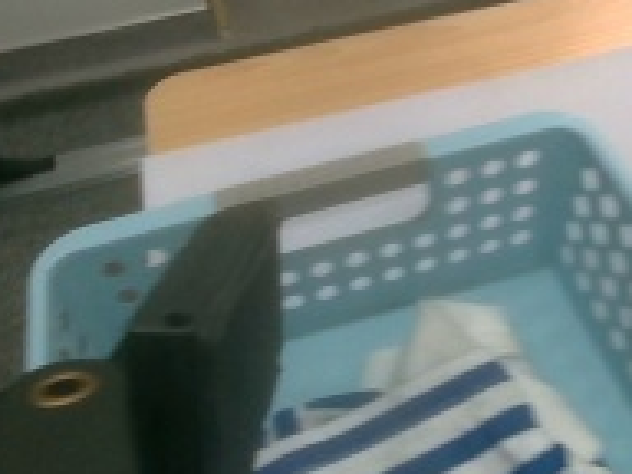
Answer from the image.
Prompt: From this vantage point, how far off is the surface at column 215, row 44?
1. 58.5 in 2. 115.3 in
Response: 1. 58.5 in

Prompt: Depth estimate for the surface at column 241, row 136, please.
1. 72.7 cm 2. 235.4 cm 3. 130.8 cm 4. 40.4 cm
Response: 4. 40.4 cm

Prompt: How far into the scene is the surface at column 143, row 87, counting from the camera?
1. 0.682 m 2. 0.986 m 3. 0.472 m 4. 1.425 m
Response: 4. 1.425 m

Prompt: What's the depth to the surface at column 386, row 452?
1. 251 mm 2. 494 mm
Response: 1. 251 mm

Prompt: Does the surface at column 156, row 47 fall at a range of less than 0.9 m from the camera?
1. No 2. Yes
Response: 1. No

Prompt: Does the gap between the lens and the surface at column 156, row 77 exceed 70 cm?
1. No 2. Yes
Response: 2. Yes

